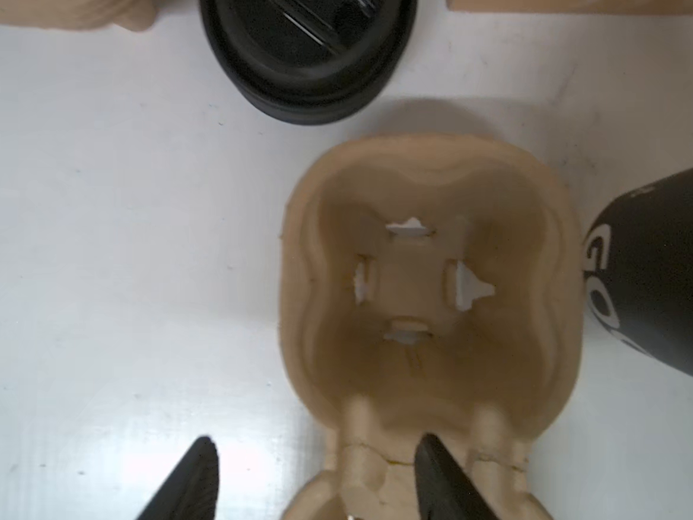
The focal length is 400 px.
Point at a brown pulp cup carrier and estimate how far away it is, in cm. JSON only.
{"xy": [407, 360], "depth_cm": 16.5}
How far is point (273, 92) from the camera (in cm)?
16.4
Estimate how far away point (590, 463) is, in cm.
17.5
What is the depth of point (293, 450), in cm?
18.2
